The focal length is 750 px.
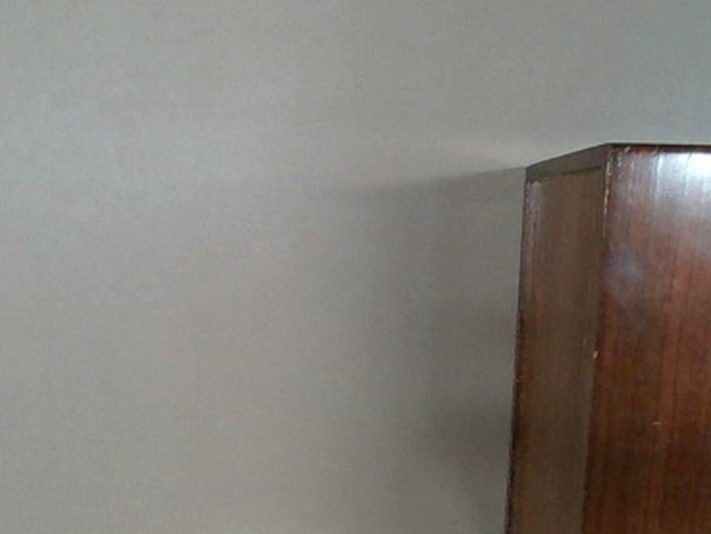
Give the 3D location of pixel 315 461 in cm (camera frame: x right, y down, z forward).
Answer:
(-3.5, 16.8, 63.3)

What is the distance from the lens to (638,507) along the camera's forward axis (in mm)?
417

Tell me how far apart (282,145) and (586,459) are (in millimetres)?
345

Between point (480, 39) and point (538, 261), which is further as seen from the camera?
point (480, 39)

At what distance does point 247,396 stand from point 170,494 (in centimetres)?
11.3

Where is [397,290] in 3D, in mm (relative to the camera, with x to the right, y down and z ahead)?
(35, 20, 623)

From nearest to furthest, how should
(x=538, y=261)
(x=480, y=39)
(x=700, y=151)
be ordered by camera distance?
(x=700, y=151)
(x=538, y=261)
(x=480, y=39)

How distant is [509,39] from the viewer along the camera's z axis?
0.61 metres

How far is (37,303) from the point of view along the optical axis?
0.63 meters

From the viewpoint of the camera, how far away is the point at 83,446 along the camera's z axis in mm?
635

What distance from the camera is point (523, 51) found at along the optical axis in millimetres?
610

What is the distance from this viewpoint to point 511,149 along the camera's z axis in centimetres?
61.5

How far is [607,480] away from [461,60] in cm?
34.9

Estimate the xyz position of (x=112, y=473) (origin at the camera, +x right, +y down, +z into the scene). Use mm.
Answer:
(-213, 181, 636)

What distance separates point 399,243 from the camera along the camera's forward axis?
0.62 metres

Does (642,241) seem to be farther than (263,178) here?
No

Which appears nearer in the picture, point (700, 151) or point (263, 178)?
point (700, 151)

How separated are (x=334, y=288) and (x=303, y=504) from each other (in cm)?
19.1

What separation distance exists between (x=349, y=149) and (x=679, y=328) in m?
0.30

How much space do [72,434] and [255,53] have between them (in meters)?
0.36

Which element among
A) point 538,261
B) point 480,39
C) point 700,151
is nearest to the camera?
point 700,151

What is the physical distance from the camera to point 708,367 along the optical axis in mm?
411

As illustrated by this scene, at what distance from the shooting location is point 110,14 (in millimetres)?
613
